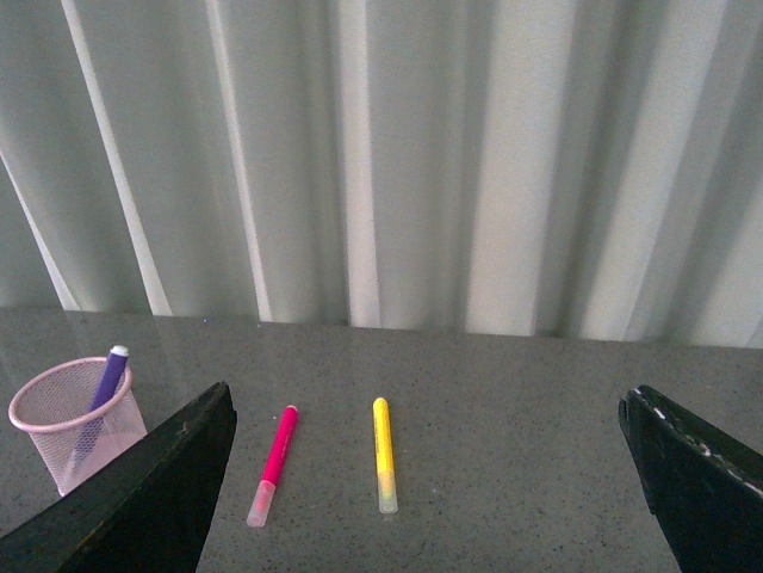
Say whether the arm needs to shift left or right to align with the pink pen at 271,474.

left

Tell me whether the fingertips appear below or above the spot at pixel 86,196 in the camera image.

below

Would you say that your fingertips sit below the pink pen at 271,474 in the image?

no

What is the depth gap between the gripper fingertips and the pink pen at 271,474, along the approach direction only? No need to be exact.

~8 inches

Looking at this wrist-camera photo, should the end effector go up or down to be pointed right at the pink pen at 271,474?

down

